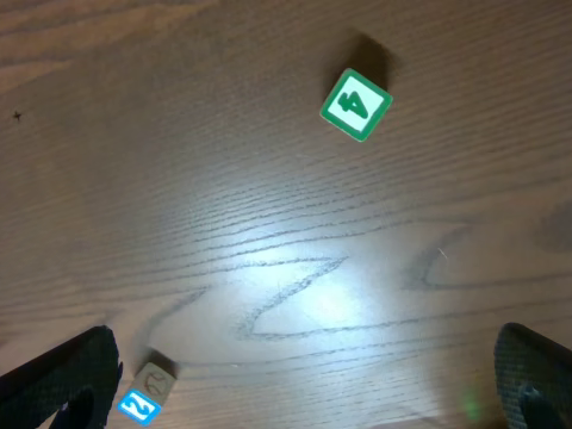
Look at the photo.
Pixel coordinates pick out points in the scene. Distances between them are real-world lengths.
distance between the spot at pixel (28, 172) and the spot at pixel (109, 76): 3.9 inches
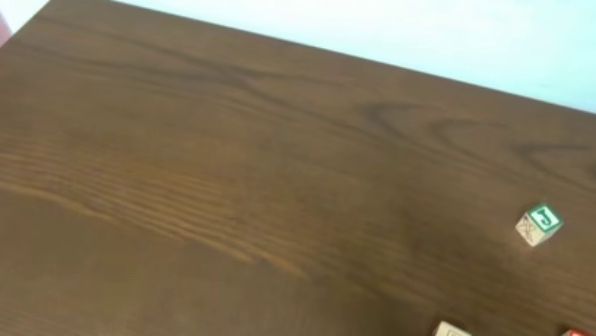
distance between the spot at pixel (364, 86) and the spot at pixel (145, 208): 12.8 inches
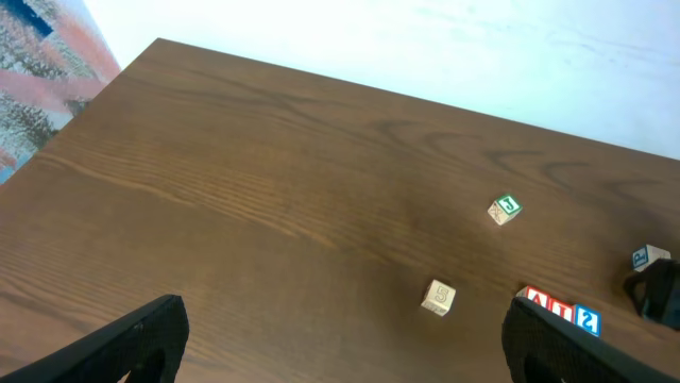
distance between the spot at pixel (86, 209) and the spot at pixel (664, 169): 37.3 inches
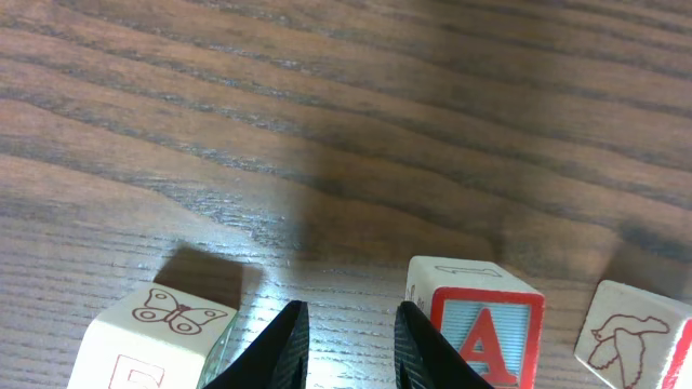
distance between the spot at pixel (572, 324) and the spot at pixel (544, 276): 0.8 inches
